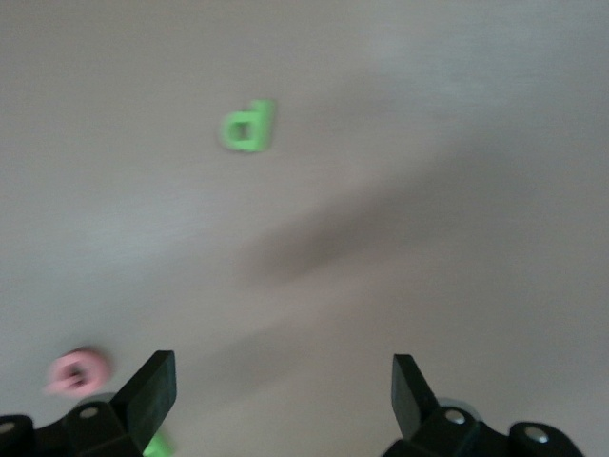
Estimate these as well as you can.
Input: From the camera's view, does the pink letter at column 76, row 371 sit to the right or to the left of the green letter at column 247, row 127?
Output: left
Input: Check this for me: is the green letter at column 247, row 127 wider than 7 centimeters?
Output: no
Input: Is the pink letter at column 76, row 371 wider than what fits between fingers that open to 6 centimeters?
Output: no
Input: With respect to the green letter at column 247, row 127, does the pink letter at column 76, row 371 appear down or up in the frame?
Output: down
